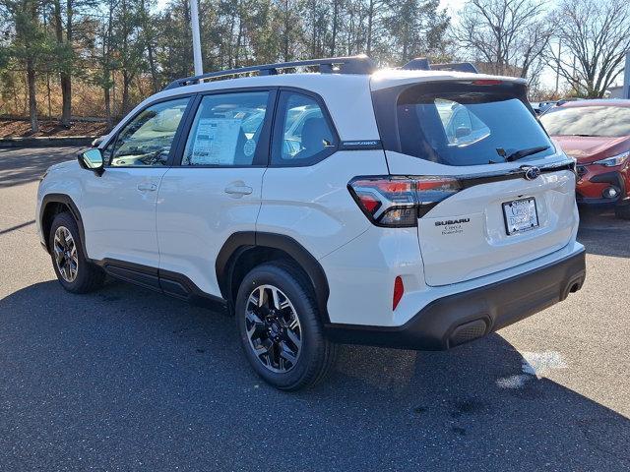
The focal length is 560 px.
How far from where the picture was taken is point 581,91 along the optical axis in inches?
2029

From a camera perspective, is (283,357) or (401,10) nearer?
(283,357)

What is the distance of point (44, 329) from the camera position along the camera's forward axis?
14.1 ft

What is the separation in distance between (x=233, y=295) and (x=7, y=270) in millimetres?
3423

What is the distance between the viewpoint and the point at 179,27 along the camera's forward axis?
2864cm

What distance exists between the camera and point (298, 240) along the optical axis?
299cm

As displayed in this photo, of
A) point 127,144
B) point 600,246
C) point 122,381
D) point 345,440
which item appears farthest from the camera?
point 600,246

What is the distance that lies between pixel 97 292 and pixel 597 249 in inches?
207

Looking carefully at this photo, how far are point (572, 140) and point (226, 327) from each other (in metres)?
5.91

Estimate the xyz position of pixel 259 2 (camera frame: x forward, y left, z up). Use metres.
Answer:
(30.25, 2.99, 12.55)

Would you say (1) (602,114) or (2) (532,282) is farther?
(1) (602,114)

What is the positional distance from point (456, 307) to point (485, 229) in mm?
455

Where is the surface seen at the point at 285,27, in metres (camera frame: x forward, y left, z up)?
(32.81, 1.69, 12.18)

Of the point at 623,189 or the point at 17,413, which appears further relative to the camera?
the point at 623,189

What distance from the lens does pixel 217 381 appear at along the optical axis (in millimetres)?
3471

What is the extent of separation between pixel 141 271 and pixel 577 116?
7189mm

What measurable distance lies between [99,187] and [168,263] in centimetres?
104

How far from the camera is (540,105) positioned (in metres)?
15.6

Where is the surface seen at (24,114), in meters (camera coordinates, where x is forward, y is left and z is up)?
(30.05, 15.51, 6.48)

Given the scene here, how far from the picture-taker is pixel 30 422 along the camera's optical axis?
3.03 meters

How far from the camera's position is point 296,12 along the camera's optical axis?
33344 millimetres

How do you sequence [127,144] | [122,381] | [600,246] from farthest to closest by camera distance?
[600,246], [127,144], [122,381]

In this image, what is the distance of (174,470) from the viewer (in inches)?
103
